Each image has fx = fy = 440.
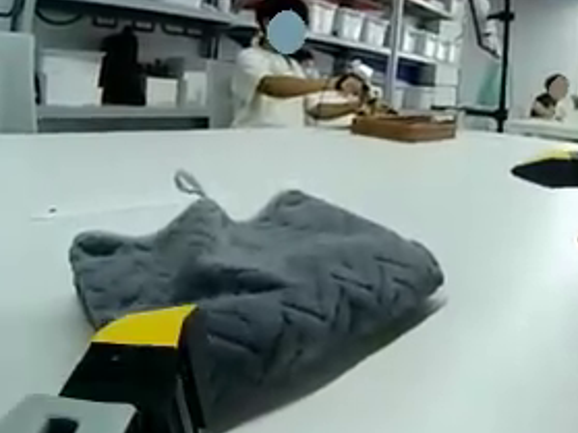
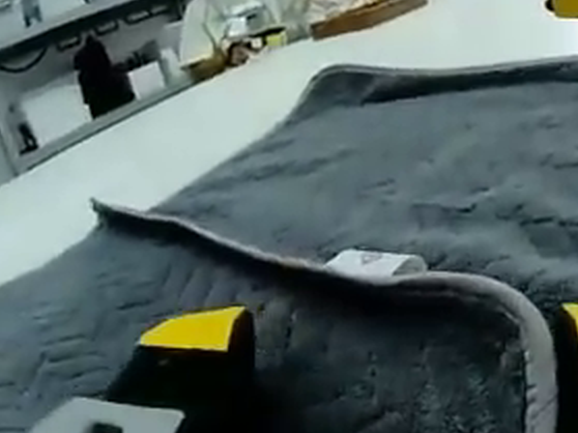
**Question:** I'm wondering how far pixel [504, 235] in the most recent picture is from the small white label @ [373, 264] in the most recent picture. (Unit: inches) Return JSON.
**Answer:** {"answer_in": 2.2}

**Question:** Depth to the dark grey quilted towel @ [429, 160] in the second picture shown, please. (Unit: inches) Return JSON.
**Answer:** {"answer_in": 9.6}

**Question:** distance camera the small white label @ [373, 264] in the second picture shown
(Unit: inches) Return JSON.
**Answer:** {"answer_in": 5.9}

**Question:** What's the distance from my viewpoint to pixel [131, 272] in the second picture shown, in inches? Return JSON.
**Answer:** {"answer_in": 9.6}

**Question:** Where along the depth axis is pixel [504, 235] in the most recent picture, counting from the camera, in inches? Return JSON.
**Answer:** {"answer_in": 6.3}

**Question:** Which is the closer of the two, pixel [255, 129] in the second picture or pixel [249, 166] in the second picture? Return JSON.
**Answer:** {"answer": "pixel [249, 166] in the second picture"}

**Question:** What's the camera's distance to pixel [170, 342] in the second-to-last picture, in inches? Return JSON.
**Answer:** {"answer_in": 3.8}

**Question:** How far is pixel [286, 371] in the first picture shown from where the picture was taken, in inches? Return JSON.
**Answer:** {"answer_in": 8.9}

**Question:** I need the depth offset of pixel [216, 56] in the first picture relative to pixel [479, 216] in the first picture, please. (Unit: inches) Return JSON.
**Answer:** {"answer_in": 96.6}

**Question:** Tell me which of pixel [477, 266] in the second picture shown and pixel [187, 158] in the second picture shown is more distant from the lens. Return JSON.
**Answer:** {"answer": "pixel [187, 158] in the second picture shown"}

